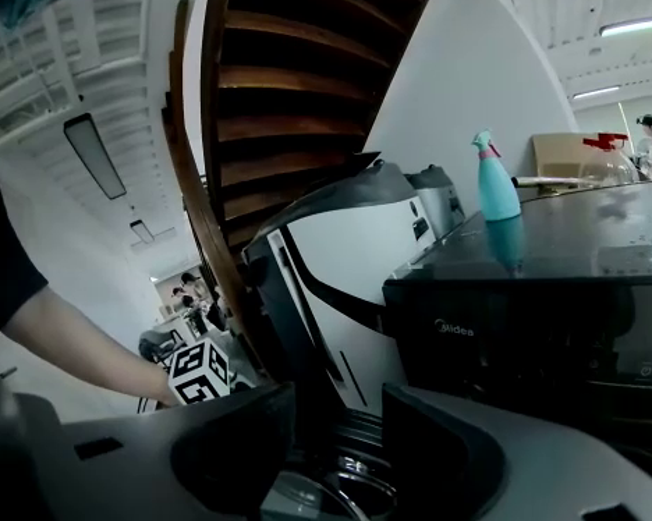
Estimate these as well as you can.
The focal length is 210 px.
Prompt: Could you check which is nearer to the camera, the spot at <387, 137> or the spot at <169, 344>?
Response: The spot at <387, 137>

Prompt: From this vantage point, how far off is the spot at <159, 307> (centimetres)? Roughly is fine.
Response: 328 cm

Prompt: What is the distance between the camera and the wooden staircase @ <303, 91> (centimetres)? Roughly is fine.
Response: 106 cm

